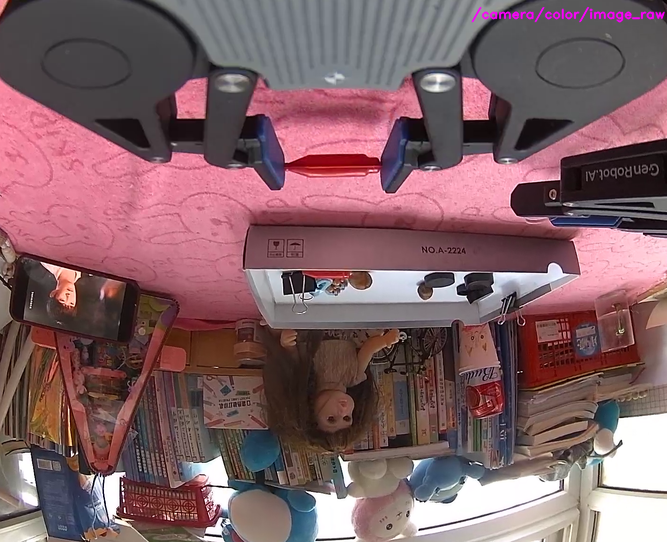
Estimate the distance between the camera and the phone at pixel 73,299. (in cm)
As far as I can tell, the phone at pixel 73,299 is 33.0 cm from the camera.

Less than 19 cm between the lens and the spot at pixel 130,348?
No.

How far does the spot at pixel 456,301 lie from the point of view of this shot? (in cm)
The range from the camera to the spot at pixel 456,301 is 48.6 cm.

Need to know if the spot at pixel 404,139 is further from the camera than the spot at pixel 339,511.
No.

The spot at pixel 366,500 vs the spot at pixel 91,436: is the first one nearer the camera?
No.

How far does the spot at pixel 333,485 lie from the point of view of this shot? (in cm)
In camera coordinates, the spot at pixel 333,485 has a depth of 59.1 cm.

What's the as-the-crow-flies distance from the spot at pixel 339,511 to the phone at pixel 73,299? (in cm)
The distance from the spot at pixel 339,511 to the phone at pixel 73,299 is 67.9 cm.

